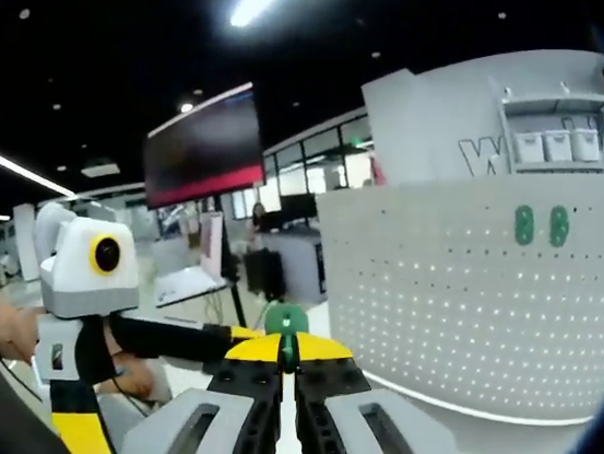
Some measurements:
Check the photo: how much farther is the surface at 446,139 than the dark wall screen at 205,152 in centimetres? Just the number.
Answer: 145
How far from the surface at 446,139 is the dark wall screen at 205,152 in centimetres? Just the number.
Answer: 258
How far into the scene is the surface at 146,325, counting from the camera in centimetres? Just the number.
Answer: 13
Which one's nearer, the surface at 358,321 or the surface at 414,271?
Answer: surface at 414,271
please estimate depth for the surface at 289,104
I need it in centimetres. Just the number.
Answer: 333
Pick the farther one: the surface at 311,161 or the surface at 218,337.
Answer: surface at 311,161
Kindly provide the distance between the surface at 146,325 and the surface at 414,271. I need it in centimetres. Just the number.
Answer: 32
